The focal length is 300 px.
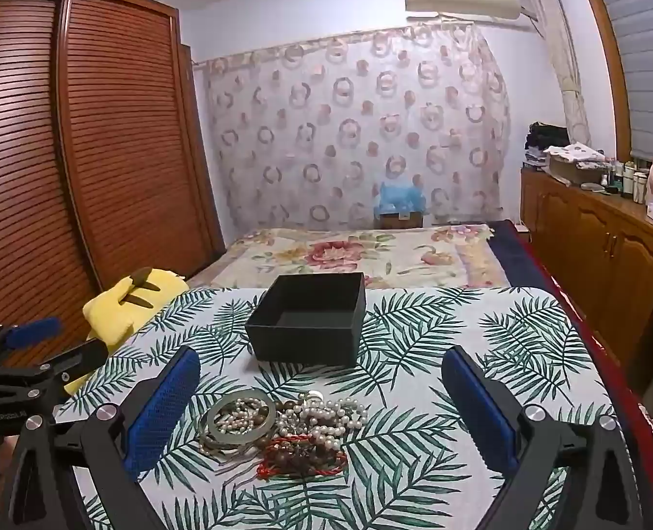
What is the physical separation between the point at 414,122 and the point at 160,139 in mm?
1668

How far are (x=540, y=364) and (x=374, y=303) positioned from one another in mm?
257

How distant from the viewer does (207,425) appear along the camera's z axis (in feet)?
0.809

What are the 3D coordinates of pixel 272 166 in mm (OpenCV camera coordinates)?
(-424, -771, 2236)

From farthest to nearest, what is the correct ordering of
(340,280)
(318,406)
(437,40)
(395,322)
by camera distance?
(437,40), (340,280), (395,322), (318,406)

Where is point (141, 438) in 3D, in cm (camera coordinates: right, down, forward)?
(-5.3, 5.0, 6.3)

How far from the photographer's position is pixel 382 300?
17.59 inches

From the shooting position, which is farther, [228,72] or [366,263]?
[228,72]

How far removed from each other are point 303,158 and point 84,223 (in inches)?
66.82

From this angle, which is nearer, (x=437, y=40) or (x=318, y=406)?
(x=318, y=406)

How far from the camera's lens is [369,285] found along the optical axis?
1.055 m

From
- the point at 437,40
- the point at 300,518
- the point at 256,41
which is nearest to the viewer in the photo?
the point at 300,518

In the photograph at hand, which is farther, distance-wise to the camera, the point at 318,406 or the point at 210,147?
the point at 210,147

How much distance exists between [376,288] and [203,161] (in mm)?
1846

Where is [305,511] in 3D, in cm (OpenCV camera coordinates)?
(-1.6, 19.7, 17.9)

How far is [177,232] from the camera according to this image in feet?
4.127

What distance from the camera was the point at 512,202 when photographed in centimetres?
197.1

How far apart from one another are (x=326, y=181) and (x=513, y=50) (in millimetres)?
1860

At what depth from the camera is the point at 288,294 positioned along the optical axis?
1.465ft

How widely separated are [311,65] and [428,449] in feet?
7.636

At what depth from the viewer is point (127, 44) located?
77.7 cm

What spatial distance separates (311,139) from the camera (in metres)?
2.098

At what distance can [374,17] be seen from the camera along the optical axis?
1.624 meters
